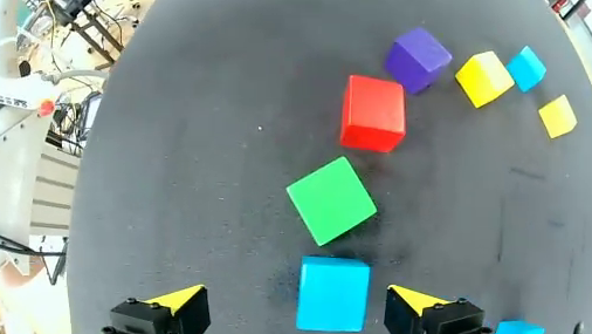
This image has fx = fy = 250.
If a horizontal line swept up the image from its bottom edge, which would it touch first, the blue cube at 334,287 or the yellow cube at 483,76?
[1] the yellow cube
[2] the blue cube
2
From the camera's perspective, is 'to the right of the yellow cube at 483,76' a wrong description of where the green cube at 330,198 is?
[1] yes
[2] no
1
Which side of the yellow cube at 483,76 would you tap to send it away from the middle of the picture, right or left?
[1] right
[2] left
2
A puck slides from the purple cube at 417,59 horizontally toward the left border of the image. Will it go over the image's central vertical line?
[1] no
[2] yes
2
